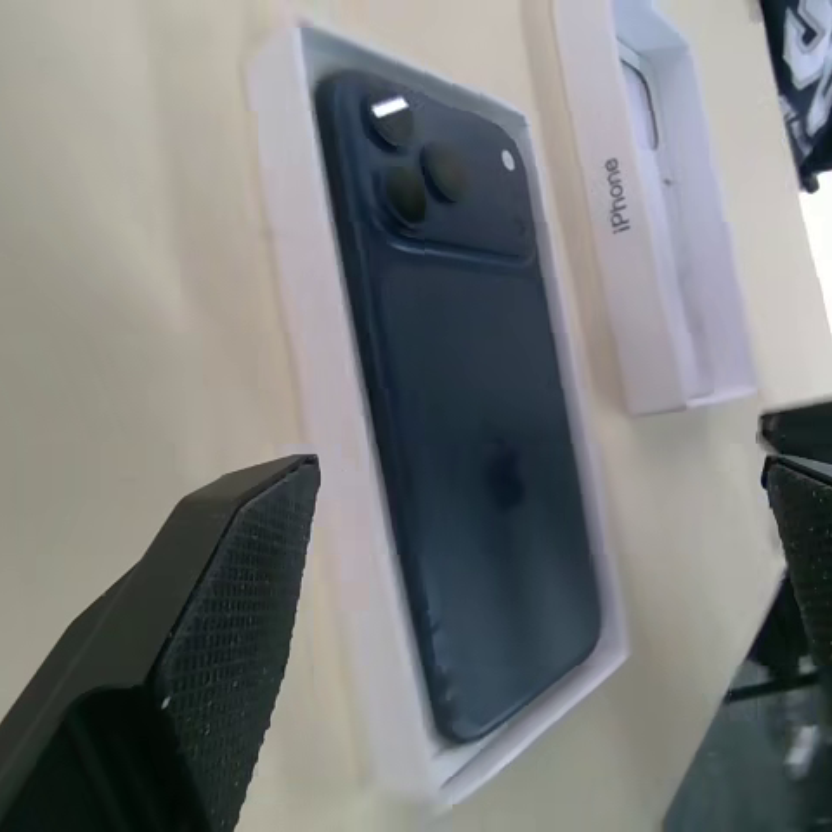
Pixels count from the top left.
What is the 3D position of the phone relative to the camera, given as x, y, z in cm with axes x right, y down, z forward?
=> [-1.3, -5.9, 16.7]
